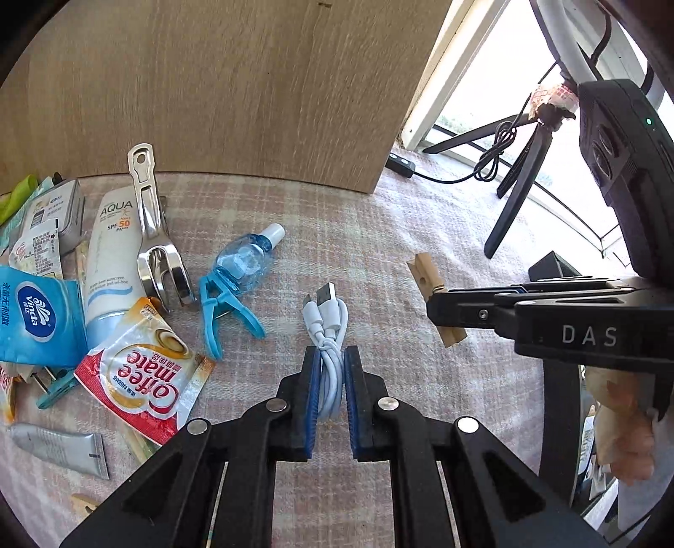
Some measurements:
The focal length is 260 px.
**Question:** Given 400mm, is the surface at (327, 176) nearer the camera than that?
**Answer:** yes

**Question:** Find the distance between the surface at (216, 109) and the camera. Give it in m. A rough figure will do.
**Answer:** 0.14m

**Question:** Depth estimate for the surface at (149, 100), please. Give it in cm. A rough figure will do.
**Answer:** 12cm

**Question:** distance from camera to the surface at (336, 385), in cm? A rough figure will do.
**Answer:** 11cm

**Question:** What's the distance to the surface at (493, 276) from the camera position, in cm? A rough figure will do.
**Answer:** 23cm

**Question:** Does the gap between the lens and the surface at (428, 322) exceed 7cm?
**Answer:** yes

